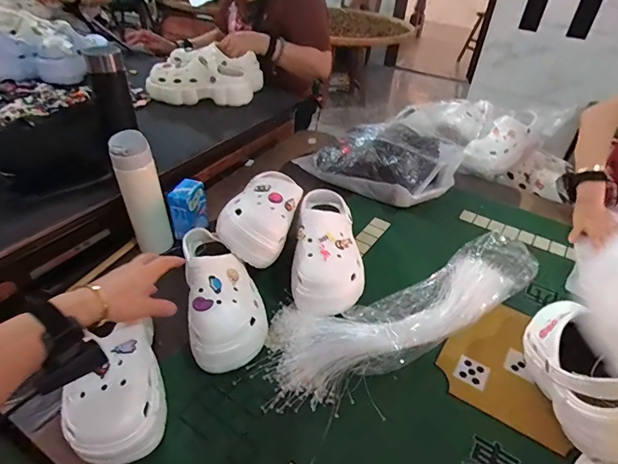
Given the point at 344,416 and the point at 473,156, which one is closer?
the point at 344,416

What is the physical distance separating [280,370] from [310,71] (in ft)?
3.209

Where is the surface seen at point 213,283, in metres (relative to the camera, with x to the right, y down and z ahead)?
(-0.137, 0.074, 0.585)

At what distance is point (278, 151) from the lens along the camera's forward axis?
3.690 ft

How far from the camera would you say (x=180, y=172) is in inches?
34.44

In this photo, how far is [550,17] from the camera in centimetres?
216.4

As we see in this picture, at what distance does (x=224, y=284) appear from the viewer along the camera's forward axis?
59.5cm

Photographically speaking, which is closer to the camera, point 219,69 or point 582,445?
point 582,445

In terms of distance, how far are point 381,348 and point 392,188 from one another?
1.317ft

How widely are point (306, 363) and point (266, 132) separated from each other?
26.76 inches

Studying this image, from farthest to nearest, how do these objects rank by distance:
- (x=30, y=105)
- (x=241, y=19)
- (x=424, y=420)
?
(x=241, y=19) > (x=30, y=105) > (x=424, y=420)

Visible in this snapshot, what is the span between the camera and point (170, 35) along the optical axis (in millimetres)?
2246

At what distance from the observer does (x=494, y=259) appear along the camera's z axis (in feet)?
2.458

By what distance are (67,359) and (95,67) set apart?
513 millimetres

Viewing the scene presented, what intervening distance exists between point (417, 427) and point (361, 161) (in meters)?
0.582

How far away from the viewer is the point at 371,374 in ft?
1.844

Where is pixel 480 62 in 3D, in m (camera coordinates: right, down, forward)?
(1.042, -1.025, 2.468)

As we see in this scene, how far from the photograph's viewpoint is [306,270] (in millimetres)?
639

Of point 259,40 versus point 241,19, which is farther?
point 241,19

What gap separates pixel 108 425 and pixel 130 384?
48 mm

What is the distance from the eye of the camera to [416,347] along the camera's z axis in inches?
24.05

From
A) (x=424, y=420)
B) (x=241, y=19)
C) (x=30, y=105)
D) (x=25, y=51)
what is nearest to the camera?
(x=424, y=420)

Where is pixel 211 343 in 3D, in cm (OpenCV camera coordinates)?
(-13.2, 15.1, 54.9)
